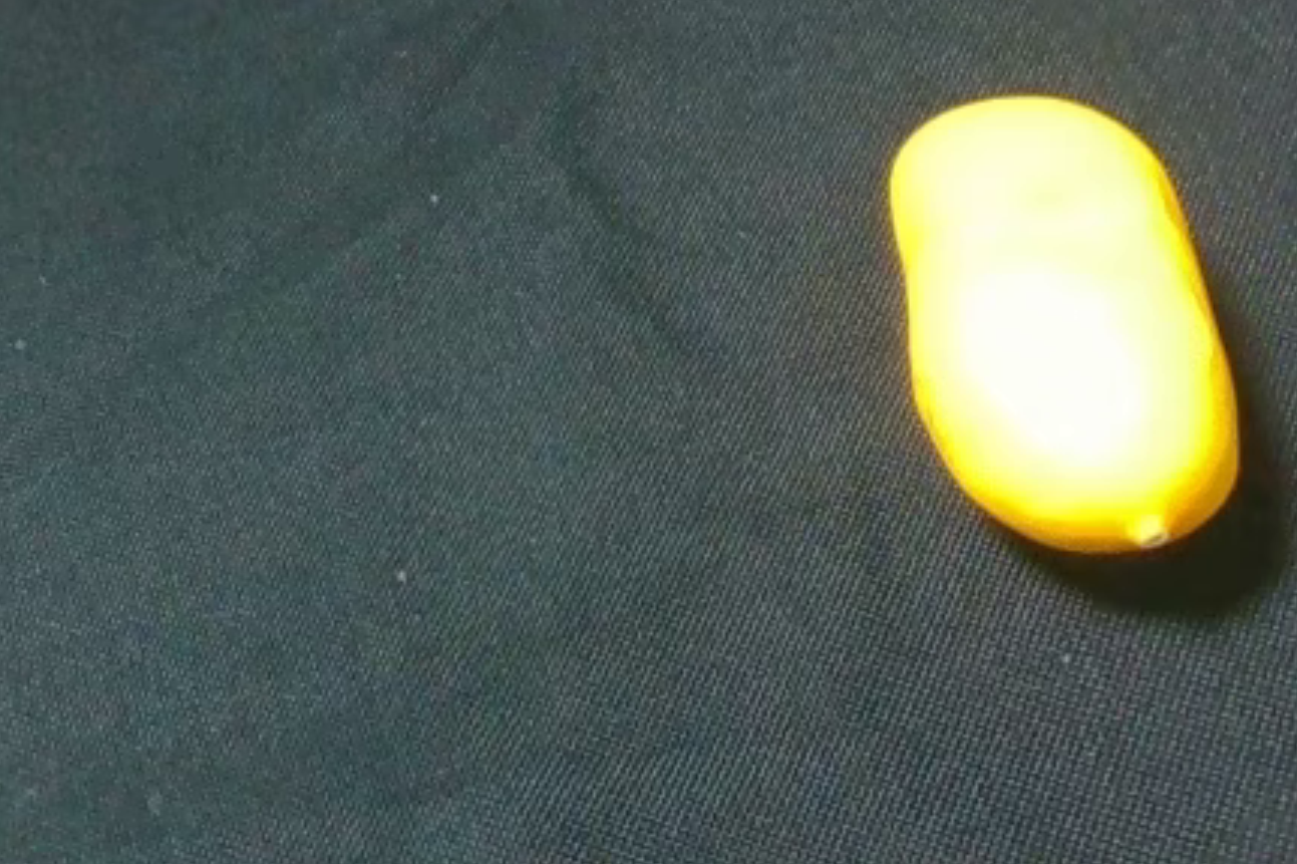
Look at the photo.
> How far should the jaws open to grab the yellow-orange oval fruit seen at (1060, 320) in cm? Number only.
5.9
